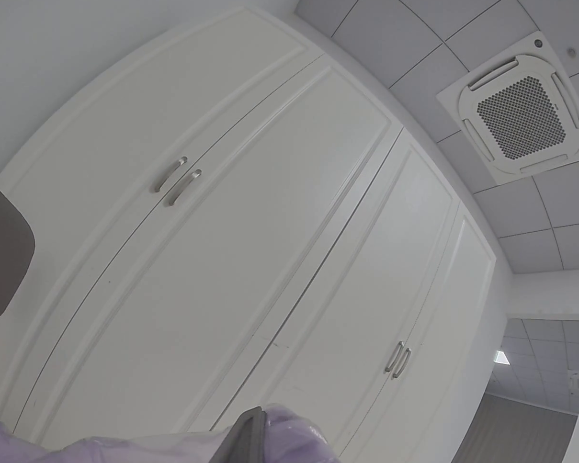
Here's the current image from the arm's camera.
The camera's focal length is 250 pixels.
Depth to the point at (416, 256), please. 79.3 cm
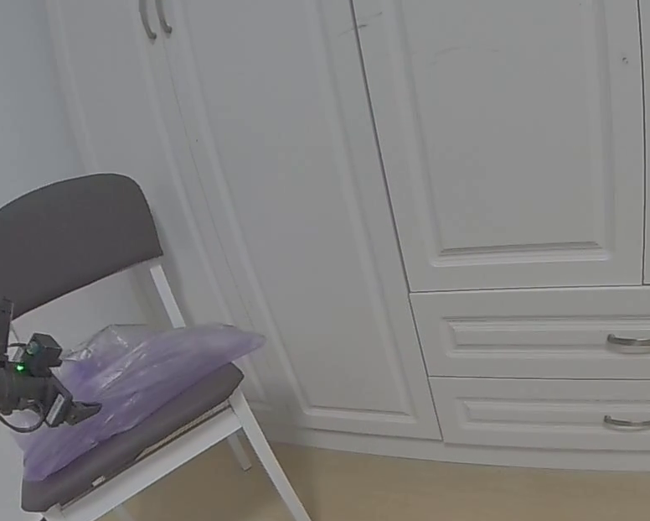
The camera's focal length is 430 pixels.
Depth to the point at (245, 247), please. 92.5 cm
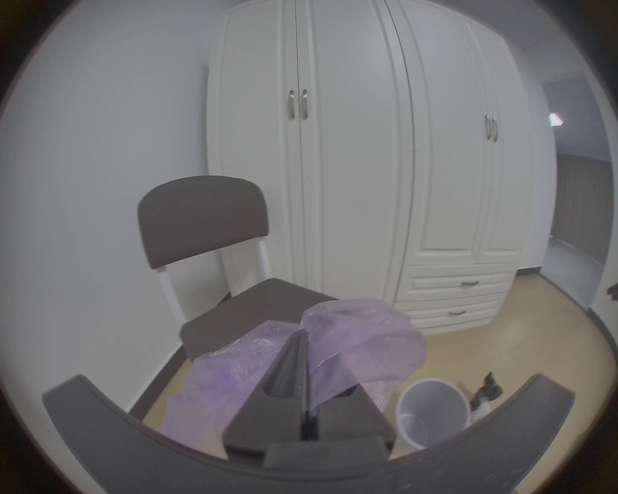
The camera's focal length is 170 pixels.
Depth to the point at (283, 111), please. 48.5 cm
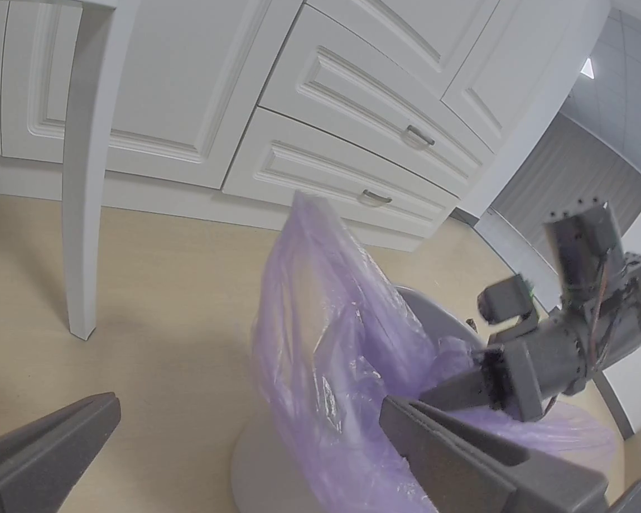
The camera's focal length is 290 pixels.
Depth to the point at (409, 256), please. 107.1 cm
